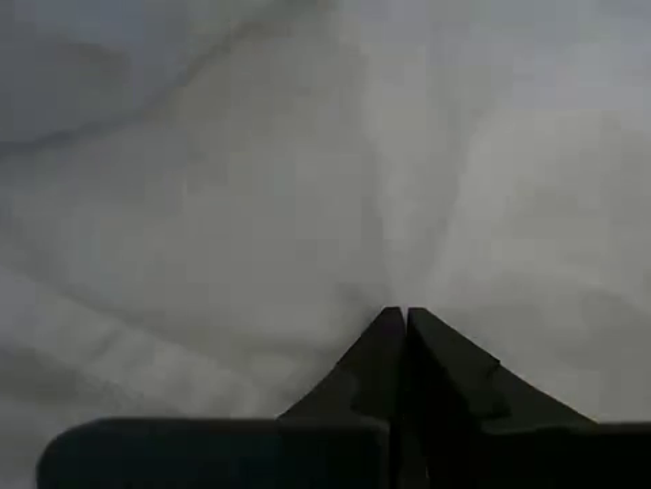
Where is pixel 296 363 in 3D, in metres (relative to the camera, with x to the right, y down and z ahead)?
(-0.006, 0.027, 0.099)

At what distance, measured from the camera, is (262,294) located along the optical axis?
0.103m

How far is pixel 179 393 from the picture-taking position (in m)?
0.093

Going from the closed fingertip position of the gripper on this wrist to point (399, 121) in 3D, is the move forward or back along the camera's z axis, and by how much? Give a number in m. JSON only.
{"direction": "forward", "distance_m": 0.027}

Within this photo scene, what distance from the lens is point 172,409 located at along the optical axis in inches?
3.64

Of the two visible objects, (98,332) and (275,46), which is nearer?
(98,332)

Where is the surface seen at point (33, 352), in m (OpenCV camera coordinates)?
(-0.057, 0.021, 0.090)

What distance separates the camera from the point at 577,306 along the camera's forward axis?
0.120 meters

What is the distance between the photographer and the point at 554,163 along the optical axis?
141mm

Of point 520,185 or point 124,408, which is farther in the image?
point 520,185

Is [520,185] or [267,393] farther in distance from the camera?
[520,185]

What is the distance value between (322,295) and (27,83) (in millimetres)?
89

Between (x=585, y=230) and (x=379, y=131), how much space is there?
0.073m

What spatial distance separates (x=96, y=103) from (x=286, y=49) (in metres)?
0.056

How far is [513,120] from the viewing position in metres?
0.146

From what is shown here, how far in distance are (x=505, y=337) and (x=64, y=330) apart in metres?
0.102

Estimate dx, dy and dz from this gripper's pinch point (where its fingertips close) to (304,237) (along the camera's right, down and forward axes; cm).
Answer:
(-2.5, -2.2, 0.4)

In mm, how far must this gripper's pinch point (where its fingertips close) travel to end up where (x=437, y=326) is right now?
18

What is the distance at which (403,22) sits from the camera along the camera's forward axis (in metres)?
0.154

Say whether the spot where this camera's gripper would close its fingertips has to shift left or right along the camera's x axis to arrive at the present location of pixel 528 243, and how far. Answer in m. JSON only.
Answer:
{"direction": "right", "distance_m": 0.040}

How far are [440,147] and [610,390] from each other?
85mm

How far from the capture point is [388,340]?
0.274ft

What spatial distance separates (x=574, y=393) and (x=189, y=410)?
9.7 cm

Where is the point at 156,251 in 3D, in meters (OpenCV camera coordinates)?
(-0.038, 0.002, 0.103)

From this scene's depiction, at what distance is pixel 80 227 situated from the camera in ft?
0.334
